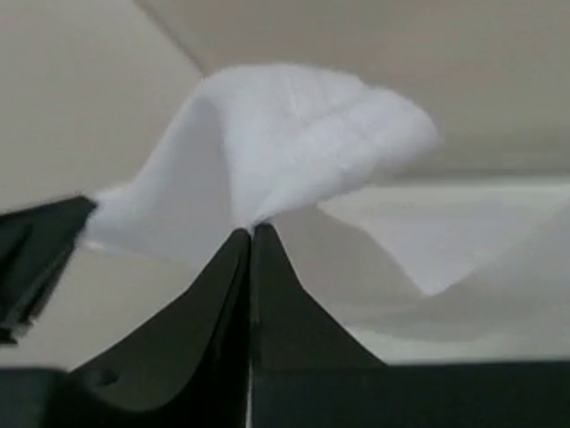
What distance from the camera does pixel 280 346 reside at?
86mm

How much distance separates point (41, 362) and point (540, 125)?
62.5 centimetres

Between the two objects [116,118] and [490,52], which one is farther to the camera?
[116,118]

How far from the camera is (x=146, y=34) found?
0.929 meters

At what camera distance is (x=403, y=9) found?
631 millimetres

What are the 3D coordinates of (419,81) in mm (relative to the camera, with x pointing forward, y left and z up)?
(713, -138, 137)

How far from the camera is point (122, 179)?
3.010ft

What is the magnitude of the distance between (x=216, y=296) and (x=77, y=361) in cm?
83.4

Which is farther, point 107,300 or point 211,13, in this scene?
point 107,300

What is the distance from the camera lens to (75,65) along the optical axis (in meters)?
0.866

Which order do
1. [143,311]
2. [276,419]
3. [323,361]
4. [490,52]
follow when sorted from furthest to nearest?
[143,311] > [490,52] > [323,361] > [276,419]

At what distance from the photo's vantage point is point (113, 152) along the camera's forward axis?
906mm

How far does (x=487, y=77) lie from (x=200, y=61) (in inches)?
15.62

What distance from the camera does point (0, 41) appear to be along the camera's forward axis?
0.800 m

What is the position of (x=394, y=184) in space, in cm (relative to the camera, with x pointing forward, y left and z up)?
(87.9, -13.7, 3.8)

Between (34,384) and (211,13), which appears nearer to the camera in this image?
(34,384)

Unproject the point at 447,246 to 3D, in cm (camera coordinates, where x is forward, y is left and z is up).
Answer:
(75.5, -17.4, -3.4)

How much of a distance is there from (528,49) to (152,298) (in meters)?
0.584

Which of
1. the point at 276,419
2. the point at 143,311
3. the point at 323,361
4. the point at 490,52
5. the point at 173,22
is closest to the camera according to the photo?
the point at 276,419

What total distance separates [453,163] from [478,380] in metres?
0.805

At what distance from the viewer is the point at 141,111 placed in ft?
3.058

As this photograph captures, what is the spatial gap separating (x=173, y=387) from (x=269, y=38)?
0.736 m

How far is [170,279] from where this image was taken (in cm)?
97.1
